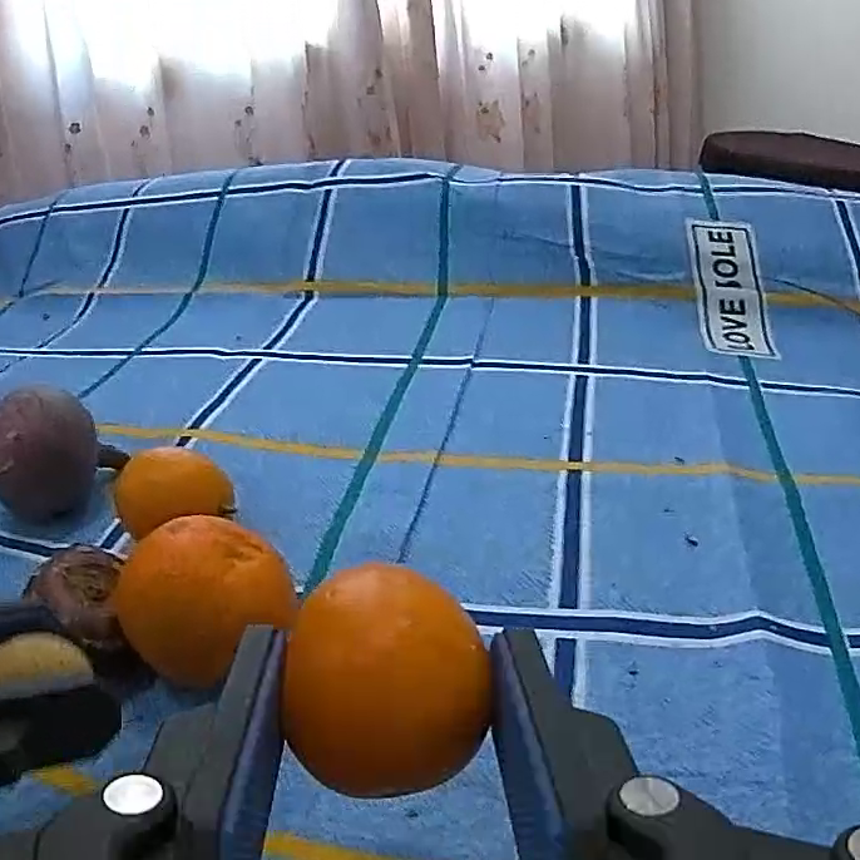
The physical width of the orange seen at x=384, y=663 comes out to 1.2 in.
